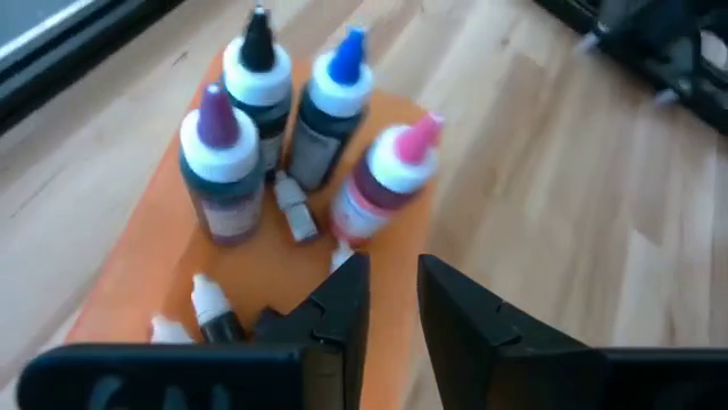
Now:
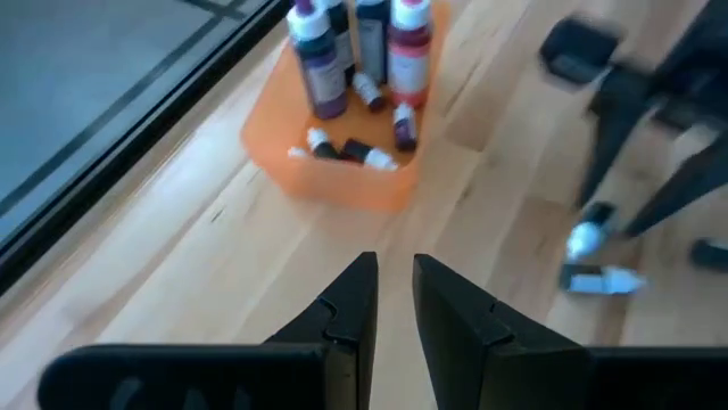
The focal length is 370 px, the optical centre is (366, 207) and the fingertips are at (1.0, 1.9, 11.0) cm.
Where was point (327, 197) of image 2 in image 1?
out of view
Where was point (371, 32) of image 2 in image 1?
[319, 145]
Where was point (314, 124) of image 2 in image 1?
[205, 263]
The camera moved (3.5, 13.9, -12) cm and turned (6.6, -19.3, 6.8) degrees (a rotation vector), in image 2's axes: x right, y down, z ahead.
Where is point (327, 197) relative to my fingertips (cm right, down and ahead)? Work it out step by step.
Match in image 1: out of view, so can't triangulate
Depth ≈ 30.2 cm
Right of the camera = (x − centre x) × depth ÷ focal length = (327 − 366) × 30.2 ÷ 370 = -3.2 cm
Down from the camera = (y − centre y) × depth ÷ focal length = (197 − 207) × 30.2 ÷ 370 = -0.8 cm
From the fingertips = (right, down, depth) − fingertips = (-3.2, -0.8, 30.2) − (1.0, 1.9, 11.0) = (-4.2, -2.7, 19.2) cm
Between the fingers? no
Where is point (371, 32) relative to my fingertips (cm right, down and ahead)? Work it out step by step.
Match in image 1: (319, 145)
Lens distortion: small
Corrected for the turn = (319, 145) rotated by (-6.6, 19.3, -6.8) degrees = (440, 187)
Shift in y = 187 − 32 = 155 px
Pixels from centre = 187 − 207 = -20 px
Depth = (focal length × move down − pixels from centre × move ahead) ÷ shift = (370 × 13.9 − (-20) × (-12)) ÷ 155 = (5143 − 240) ÷ 155 = 4903 ÷ 155 = 31.6 cm
Right of the camera ≈ 0.4 cm
Down from the camera ≈ -15.1 cm
From the fingertips = (right, down, depth) − fingertips = (0.4, -15.1, 31.6) − (1.0, 1.9, 11.0) = (-0.6, -17.0, 20.6) cm
Between the fingers? no
